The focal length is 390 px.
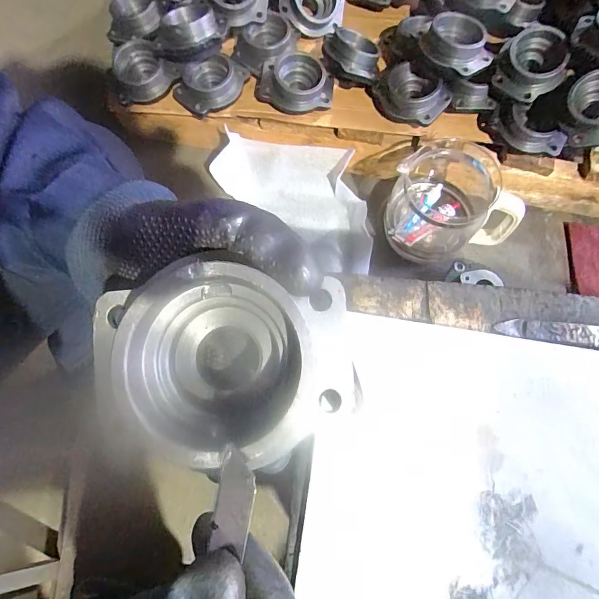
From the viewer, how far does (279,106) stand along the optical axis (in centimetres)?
66.2

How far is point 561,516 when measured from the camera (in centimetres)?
33.5

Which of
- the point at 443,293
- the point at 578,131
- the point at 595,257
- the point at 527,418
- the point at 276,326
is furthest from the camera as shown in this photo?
the point at 595,257

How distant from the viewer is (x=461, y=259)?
0.701m

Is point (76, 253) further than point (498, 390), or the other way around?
point (498, 390)

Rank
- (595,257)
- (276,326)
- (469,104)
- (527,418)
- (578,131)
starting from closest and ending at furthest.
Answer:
(276,326) < (527,418) < (578,131) < (469,104) < (595,257)

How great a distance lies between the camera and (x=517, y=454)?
1.150 ft

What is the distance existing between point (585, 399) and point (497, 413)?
8.4 centimetres

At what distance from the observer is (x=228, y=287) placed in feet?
0.602

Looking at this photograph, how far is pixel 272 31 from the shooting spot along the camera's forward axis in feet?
2.305

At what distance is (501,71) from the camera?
0.584 m

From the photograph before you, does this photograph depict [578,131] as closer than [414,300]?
No

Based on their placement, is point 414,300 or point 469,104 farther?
point 469,104

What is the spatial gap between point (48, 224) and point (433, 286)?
34.4cm

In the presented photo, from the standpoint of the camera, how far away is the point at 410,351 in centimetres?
37.4

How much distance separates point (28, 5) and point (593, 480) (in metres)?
1.750

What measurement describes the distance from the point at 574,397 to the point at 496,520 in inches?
5.29

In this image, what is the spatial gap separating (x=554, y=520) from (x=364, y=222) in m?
0.508

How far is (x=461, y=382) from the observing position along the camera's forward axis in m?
0.366

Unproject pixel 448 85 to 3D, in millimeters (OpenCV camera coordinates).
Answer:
(237, -341, 616)

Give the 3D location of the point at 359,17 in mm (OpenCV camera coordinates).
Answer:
(113, -533, 732)

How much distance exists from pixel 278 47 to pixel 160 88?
0.214 m

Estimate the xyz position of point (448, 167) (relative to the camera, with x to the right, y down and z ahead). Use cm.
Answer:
(26.3, -23.3, 68.2)
